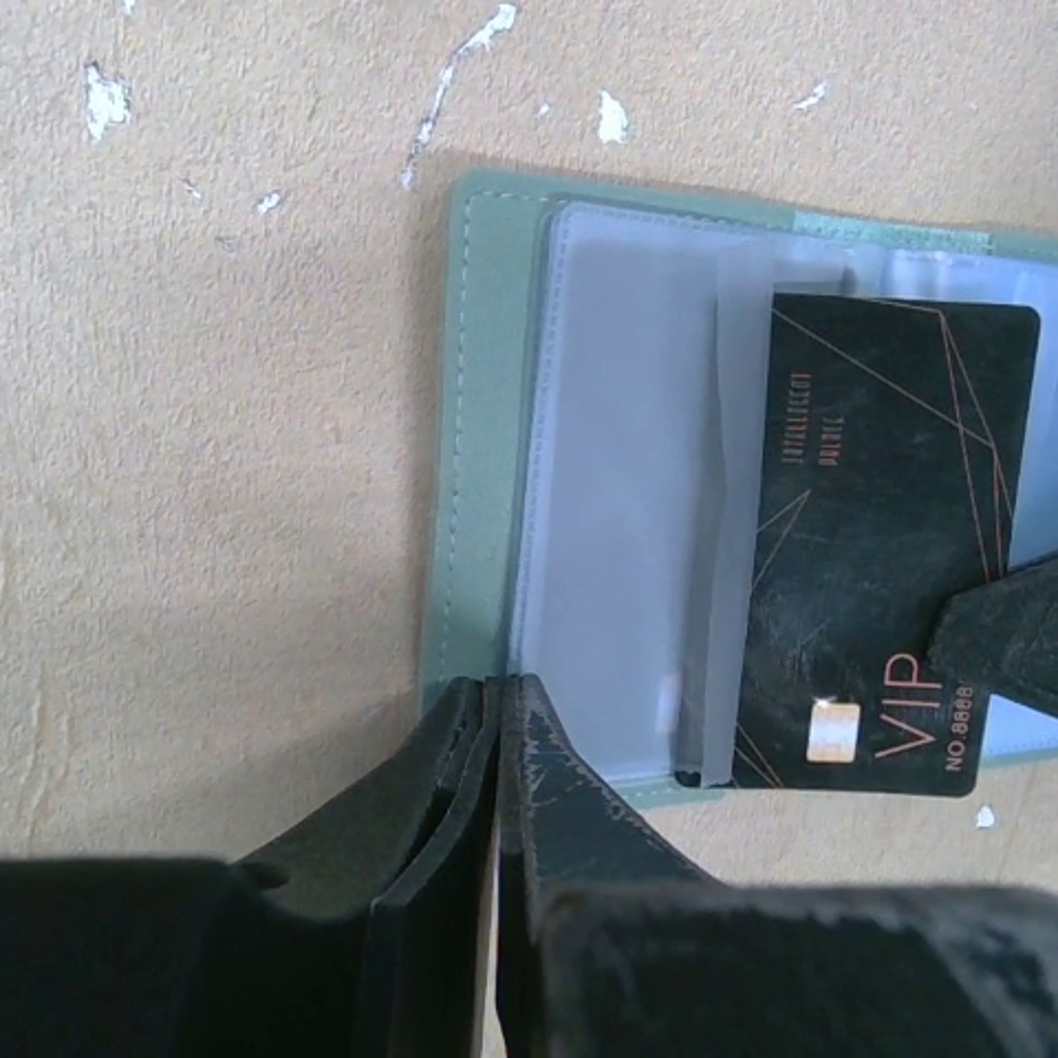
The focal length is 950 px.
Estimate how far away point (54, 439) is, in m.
0.125
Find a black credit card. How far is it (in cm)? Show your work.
Position in the image: (900, 375)
Opposite edges: (864, 790), (907, 302)
Size in pixels = √((907 - 864)² + (790 - 302)²) = 490 px
Real size ≈ 8.3 cm
Depth = focal length · real size / size in pixels = 950 · 8.3 / 490 = 16.1 cm
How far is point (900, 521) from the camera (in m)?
0.157
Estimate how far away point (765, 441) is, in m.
0.153
